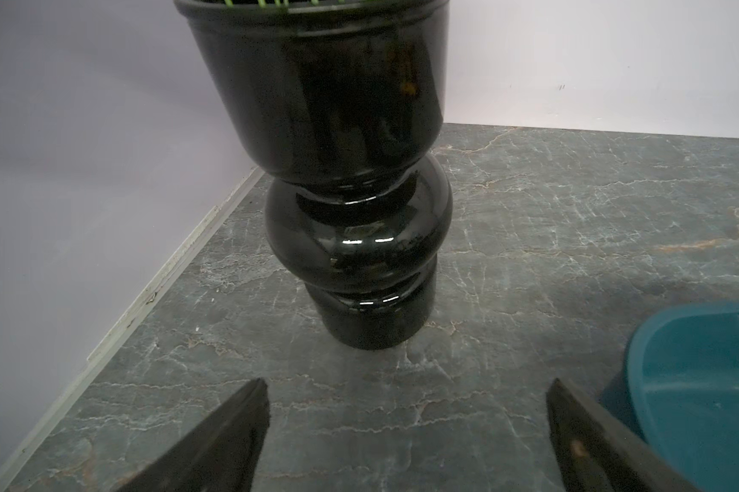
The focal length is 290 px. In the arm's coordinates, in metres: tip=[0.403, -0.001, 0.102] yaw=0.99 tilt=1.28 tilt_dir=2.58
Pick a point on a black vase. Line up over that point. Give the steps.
Black vase: at (334, 215)
Where the gripper would land: (409, 458)
Error right in the picture ~ -0.032 m
Error up in the picture ~ 0.070 m
Picture right, in the arm's axes = (cos(yaw), sin(yaw)) = (cos(0.99), sin(0.99)) = (0.549, 0.836)
Picture up, in the arm's axes = (-sin(yaw), cos(yaw)) = (-0.836, 0.549)
Move = error right * picture right + error up * picture up = -0.032 * (0.549, 0.836) + 0.070 * (-0.836, 0.549) = (-0.076, 0.012) m
Target = tip + move = (0.403, -0.001) + (-0.076, 0.012) = (0.327, 0.011) m
Length of the move = sqrt((-0.076)**2 + 0.012**2) = 0.077 m
Lined up already (within 0.02 m)? 0.077 >= 0.02, so no
